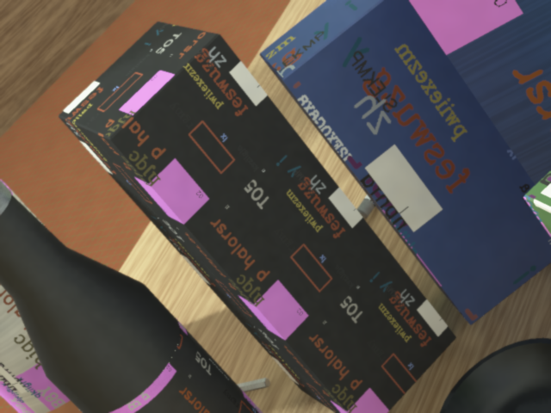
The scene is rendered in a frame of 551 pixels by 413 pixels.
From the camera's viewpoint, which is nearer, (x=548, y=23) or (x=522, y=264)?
(x=548, y=23)

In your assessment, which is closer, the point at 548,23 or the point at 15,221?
the point at 548,23

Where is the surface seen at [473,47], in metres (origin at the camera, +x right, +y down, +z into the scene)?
(0.074, -0.059, 0.502)

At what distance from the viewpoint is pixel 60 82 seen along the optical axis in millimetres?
4417

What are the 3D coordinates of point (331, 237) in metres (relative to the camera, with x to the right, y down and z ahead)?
(0.026, 0.014, 0.630)

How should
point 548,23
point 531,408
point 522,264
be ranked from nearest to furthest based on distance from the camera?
point 548,23 < point 531,408 < point 522,264

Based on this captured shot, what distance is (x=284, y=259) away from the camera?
2.035 ft

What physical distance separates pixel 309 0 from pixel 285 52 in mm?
505

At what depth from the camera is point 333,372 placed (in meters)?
0.65

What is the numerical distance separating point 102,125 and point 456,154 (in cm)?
17.0

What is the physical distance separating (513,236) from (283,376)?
0.523ft

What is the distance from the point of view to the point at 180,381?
1.955 ft

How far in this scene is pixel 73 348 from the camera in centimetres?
57.6

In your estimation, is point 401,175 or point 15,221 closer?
point 15,221

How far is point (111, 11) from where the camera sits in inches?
178.55

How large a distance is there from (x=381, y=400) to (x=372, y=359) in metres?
0.02

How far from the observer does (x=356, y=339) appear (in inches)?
25.52

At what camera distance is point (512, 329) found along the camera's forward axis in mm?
656

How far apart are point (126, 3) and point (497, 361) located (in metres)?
4.06

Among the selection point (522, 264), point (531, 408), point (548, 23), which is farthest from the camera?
point (522, 264)

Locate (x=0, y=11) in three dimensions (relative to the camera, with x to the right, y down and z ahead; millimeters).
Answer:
(-887, -629, 4325)

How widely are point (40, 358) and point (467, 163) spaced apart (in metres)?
0.22

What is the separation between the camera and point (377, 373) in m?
0.66
